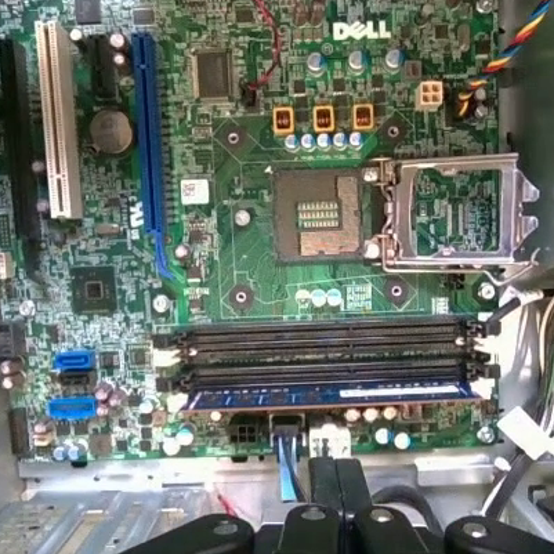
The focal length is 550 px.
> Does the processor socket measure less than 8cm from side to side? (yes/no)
yes
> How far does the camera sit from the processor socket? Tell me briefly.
I'd say 26.2cm.
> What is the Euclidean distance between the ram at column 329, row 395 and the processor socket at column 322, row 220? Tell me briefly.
Just about 8.3cm.
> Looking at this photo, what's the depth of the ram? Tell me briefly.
Looks like 25.3cm.
